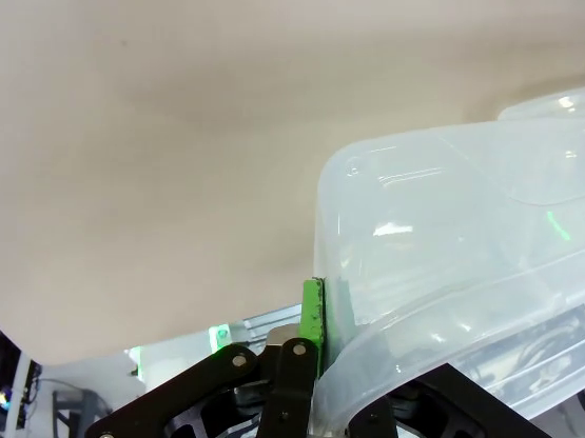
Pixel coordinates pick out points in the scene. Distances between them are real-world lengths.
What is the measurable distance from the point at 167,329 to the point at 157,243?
0.450 feet

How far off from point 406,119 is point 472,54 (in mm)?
93

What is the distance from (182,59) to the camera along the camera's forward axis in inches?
10.62

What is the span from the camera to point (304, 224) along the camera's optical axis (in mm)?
389

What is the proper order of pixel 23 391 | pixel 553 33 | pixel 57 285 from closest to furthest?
pixel 553 33 → pixel 57 285 → pixel 23 391

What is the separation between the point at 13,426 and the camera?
112.9 cm

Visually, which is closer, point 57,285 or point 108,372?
point 57,285

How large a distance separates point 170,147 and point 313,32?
0.153 m

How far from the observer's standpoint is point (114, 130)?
0.290 m

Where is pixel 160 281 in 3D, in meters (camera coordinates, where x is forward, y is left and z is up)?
(0.397, 0.144, -0.068)

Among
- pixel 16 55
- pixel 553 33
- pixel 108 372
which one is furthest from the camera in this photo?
pixel 108 372

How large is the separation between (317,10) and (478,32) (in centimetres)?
15.6

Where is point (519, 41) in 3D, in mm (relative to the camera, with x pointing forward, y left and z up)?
(308, -227, 179)

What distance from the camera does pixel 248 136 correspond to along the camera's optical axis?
321 millimetres

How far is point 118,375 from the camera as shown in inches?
73.54

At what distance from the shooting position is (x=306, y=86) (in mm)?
304

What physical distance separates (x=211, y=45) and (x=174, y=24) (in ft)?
0.110

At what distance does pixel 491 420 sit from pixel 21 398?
1.913 m

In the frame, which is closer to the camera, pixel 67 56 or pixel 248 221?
pixel 67 56

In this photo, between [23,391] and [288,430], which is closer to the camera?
[288,430]

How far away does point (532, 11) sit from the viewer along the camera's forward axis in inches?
11.36

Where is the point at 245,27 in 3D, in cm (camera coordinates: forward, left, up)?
(26.5, 3.7, 14.6)

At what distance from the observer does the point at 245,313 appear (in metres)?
0.451
